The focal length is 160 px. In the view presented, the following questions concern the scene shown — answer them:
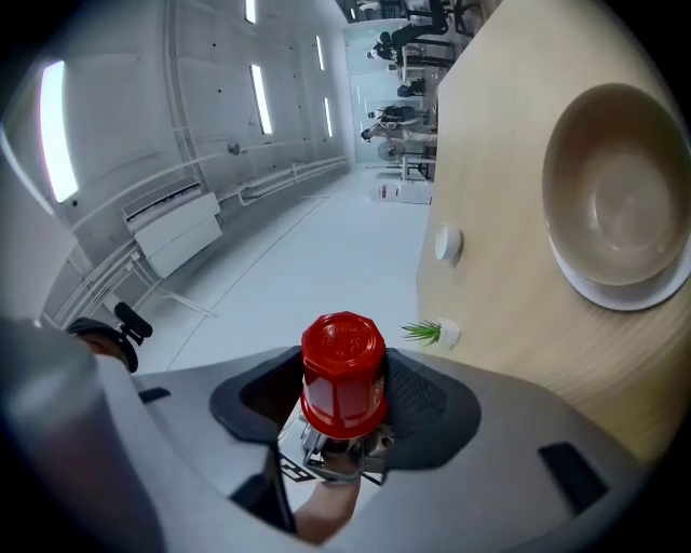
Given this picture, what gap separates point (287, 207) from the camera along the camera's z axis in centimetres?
278.7

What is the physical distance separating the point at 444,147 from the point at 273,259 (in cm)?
150.8

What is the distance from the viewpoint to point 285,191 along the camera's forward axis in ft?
10.918

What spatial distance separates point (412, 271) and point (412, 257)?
17.9 cm

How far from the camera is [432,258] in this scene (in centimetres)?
64.7

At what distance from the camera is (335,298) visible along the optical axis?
103.9 cm

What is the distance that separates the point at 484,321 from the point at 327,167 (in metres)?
4.826

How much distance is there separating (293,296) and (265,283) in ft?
1.070

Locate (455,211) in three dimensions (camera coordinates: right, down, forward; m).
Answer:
(0.323, -0.175, 0.410)

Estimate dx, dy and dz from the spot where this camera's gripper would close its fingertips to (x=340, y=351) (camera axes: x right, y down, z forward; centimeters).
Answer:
(0.5, -0.9, -2.3)

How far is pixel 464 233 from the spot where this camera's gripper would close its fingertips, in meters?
0.411

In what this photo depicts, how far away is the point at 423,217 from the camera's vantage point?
1866 mm

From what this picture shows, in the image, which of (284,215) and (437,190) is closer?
(437,190)

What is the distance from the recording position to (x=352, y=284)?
3.661 feet

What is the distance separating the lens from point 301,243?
166.4 centimetres

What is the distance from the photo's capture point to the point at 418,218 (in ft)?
6.085

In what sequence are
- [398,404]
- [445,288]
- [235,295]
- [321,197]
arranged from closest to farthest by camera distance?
[398,404]
[445,288]
[235,295]
[321,197]

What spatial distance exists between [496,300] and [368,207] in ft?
7.482

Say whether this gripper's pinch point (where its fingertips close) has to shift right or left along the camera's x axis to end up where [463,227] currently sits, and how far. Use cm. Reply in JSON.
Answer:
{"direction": "right", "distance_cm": 30.5}

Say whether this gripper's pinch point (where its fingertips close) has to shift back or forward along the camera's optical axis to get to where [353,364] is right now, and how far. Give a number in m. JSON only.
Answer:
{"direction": "back", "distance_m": 0.029}

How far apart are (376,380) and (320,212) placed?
8.148 feet

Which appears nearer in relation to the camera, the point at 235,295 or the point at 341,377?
the point at 341,377

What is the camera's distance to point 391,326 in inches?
32.82

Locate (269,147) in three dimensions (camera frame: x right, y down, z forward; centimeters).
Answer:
(-166.7, -272.4, 290.5)

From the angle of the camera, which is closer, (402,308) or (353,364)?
(353,364)

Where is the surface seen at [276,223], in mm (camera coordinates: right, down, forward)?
(-1007, -708, 2264)

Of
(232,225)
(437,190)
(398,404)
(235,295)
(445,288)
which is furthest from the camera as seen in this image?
(232,225)
